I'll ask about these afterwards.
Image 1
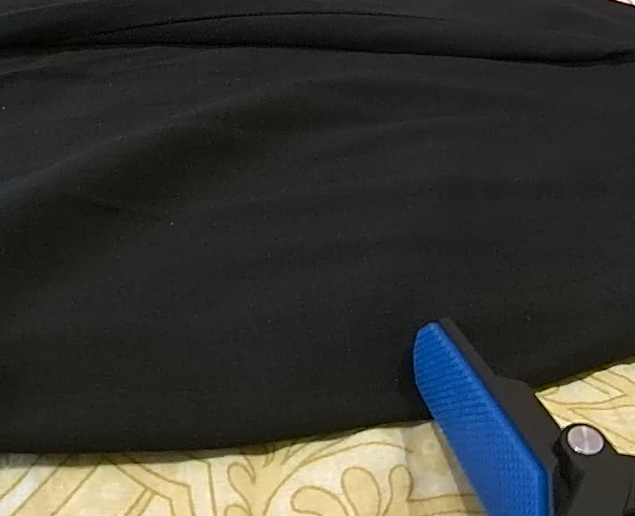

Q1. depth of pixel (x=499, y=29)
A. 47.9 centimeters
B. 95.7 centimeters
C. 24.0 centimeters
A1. C

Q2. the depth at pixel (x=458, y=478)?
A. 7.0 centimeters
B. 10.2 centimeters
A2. B

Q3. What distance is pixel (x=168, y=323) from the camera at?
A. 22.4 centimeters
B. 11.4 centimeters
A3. B

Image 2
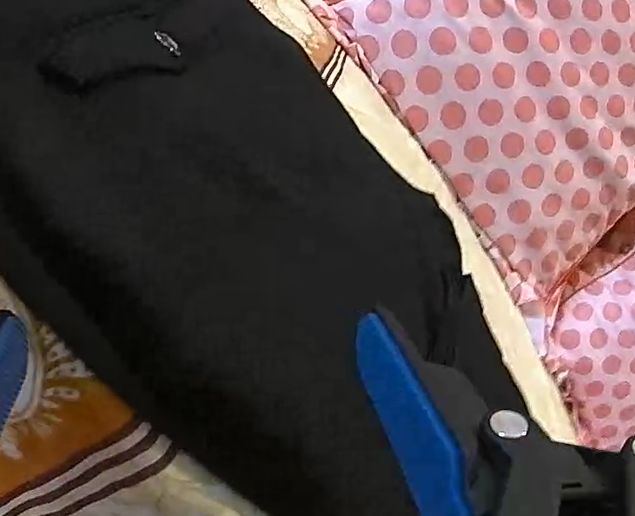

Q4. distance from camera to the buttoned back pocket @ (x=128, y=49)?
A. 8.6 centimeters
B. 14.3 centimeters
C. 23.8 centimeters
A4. B

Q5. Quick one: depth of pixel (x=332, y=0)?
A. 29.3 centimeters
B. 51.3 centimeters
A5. B

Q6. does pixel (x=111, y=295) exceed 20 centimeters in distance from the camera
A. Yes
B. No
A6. B

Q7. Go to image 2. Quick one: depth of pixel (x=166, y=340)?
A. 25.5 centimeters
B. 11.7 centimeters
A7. B

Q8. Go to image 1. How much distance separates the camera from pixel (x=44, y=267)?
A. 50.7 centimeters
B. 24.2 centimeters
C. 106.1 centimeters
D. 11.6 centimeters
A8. D

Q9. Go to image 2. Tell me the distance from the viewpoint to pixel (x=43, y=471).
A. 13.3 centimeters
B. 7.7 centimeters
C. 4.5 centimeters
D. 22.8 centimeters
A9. A

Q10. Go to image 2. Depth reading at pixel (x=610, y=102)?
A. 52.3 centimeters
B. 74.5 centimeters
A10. A

